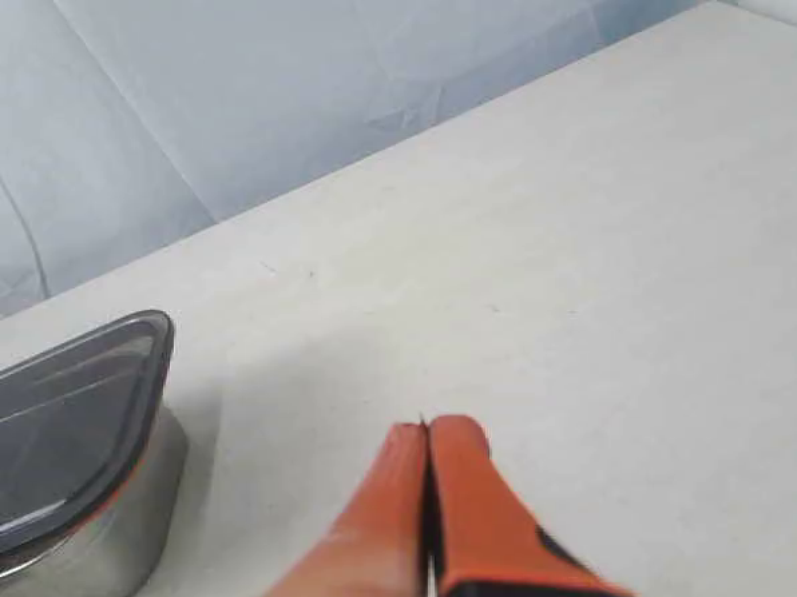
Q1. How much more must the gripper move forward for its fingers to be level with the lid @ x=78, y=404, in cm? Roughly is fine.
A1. 21

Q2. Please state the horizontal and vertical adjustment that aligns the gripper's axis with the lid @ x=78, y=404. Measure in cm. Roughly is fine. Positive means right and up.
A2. [-18, -10]

